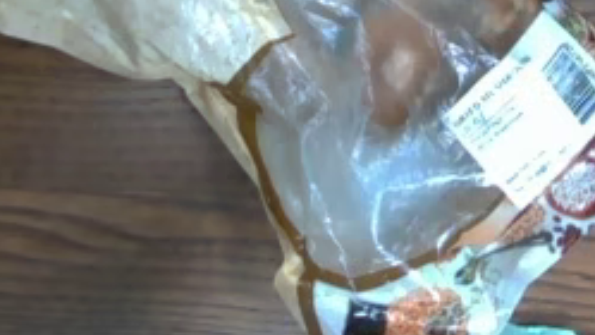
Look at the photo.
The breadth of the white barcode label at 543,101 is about five centimetres.
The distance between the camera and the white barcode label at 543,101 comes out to twenty-three centimetres.
